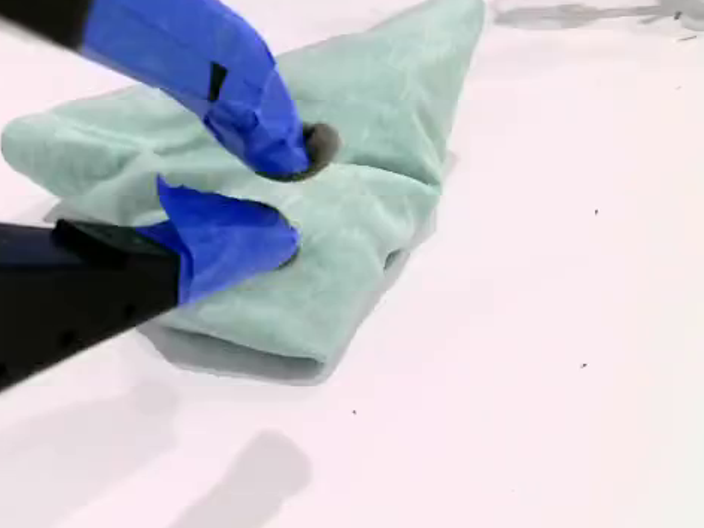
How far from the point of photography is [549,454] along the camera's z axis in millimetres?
136

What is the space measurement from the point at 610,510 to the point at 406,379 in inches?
2.01

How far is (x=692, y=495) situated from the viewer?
0.410 feet

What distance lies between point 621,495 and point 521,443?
0.81 inches

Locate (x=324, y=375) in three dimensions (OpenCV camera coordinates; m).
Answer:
(-0.007, 0.030, 0.161)

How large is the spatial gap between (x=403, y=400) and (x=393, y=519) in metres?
0.030

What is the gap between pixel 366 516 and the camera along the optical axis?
130 millimetres

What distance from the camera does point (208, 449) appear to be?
149 millimetres

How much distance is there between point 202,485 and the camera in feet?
0.464

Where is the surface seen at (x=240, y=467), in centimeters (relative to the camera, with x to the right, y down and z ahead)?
(-2.4, 4.8, 14.4)

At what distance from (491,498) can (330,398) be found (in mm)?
44

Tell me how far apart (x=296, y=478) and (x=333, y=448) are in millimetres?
10

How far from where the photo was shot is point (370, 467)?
13.9cm

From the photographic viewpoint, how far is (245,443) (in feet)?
0.487

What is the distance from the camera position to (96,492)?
143 mm

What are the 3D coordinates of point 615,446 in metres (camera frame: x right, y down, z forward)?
(0.054, 0.041, 0.135)

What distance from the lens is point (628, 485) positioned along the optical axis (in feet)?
0.421

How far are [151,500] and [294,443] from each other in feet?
0.103
